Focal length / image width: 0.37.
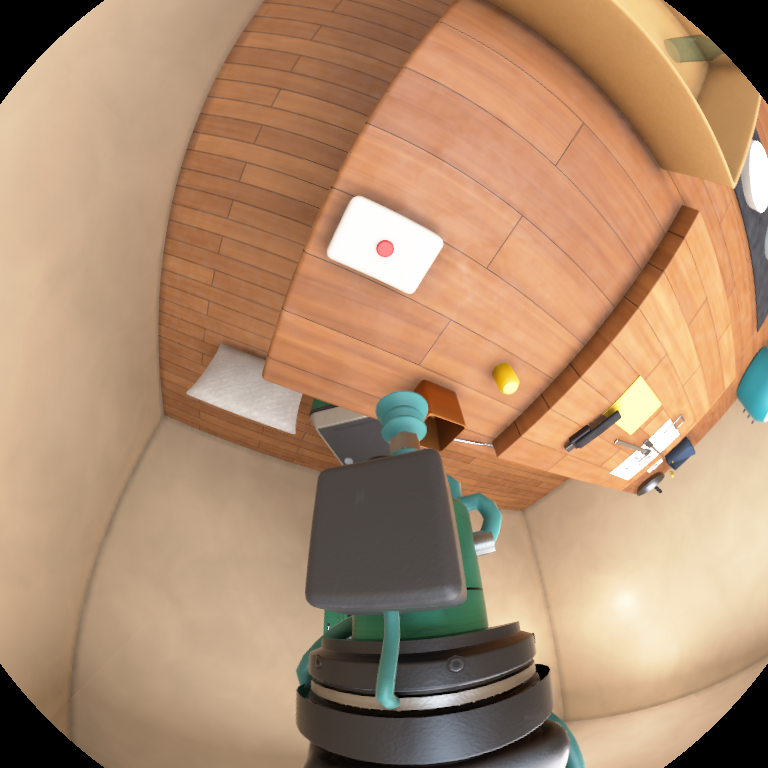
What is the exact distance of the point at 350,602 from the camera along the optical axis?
0.043m

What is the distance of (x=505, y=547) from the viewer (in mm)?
2164

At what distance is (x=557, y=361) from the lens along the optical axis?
49.3 cm

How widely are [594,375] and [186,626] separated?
1.887 metres

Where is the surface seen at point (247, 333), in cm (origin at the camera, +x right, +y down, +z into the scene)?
(-64.6, -23.9, 123.6)

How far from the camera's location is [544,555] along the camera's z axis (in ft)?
6.951

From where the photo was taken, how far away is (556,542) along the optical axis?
6.802 feet

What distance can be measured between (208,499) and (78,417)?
0.945 metres

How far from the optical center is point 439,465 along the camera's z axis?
61 millimetres

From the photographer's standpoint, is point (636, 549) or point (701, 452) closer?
point (701, 452)

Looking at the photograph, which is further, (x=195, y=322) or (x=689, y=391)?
(x=195, y=322)

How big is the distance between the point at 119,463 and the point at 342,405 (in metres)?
1.482

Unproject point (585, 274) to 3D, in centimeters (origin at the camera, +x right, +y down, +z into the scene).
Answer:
(34.1, -18.5, 37.6)

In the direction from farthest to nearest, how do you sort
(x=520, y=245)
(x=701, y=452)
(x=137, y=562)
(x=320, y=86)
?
(x=701, y=452), (x=137, y=562), (x=320, y=86), (x=520, y=245)

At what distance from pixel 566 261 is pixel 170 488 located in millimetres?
1996

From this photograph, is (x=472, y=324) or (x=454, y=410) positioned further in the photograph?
(x=454, y=410)

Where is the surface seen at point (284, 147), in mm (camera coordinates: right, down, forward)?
(-358, -851, 739)

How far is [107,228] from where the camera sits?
51.0 centimetres

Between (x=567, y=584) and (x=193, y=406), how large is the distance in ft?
10.795

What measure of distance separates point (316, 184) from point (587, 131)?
0.900 meters

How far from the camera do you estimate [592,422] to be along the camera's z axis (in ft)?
1.784

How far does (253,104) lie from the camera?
0.602 meters

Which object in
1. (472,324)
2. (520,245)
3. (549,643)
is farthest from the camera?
(549,643)
